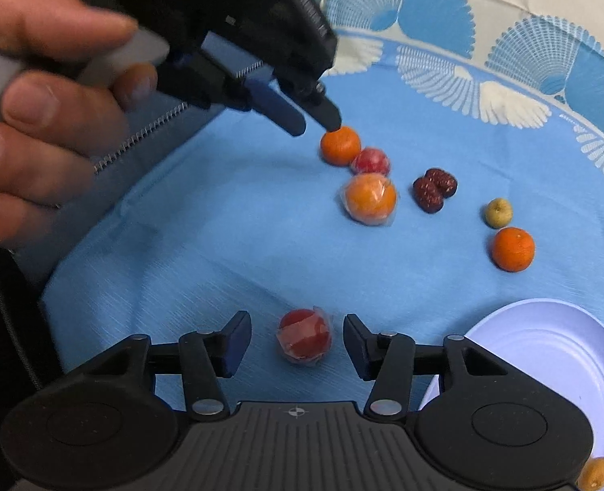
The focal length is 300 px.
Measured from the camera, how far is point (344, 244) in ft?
0.756

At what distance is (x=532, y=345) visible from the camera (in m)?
0.157

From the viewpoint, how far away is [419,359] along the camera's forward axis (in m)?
0.084

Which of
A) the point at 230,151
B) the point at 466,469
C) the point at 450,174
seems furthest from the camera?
the point at 230,151

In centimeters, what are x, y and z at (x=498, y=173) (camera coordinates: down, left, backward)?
(-7.7, -20.9, -26.7)

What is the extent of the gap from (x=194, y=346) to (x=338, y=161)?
0.227 m

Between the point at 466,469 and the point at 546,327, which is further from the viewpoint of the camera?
the point at 546,327

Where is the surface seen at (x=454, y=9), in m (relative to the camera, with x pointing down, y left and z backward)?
(-0.374, -0.243, -0.324)

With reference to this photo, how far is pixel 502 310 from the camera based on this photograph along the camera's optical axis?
156 mm

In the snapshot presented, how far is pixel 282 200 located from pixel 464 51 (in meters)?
0.408

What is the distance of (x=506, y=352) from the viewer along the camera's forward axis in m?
0.159

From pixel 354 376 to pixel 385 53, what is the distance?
0.492m

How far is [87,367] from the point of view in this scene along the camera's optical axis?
62mm

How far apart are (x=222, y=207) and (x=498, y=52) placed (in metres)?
0.479

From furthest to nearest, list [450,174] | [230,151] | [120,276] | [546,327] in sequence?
[230,151] → [450,174] → [120,276] → [546,327]

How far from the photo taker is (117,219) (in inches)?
10.45

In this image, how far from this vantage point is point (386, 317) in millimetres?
192

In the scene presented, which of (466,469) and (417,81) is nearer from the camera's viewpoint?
(466,469)

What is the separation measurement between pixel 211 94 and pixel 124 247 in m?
0.165

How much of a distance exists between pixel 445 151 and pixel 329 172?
5.32 inches

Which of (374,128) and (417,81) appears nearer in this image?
(374,128)

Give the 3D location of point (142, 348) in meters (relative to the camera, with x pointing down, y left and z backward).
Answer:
(0.030, 0.047, -0.078)

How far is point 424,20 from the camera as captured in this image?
36.1cm
